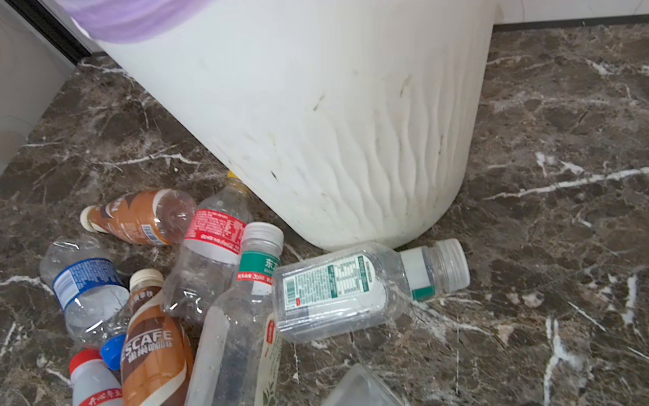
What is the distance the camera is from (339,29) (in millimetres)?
133

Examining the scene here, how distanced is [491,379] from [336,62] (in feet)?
0.820

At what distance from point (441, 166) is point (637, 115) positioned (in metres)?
0.233

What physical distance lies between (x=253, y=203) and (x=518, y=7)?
0.406m

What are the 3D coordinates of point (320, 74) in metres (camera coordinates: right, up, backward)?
(-0.001, 0.050, -0.149)

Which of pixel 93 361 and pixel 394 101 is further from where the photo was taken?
pixel 93 361

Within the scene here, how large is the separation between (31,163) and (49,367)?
0.355 metres

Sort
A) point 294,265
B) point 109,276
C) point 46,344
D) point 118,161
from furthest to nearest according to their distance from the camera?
point 118,161 → point 46,344 → point 109,276 → point 294,265

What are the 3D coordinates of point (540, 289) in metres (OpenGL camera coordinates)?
(0.183, -0.069, -0.273)

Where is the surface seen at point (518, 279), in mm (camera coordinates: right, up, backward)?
(169, -63, -282)

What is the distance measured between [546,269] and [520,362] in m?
0.079

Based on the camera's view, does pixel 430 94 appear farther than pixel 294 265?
No

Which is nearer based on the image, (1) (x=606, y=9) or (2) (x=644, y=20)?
(2) (x=644, y=20)

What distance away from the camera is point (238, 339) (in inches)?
10.97

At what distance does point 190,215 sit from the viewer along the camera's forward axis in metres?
0.402

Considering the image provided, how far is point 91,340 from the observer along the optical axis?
349 mm

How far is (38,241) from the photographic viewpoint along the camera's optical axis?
1.668 ft

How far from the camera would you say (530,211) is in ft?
1.007

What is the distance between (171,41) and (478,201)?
0.288m

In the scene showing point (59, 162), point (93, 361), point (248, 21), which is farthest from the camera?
point (59, 162)

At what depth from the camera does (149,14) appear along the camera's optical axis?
128 mm

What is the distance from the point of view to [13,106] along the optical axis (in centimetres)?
68.4

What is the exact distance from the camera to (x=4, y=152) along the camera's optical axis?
2.217 feet
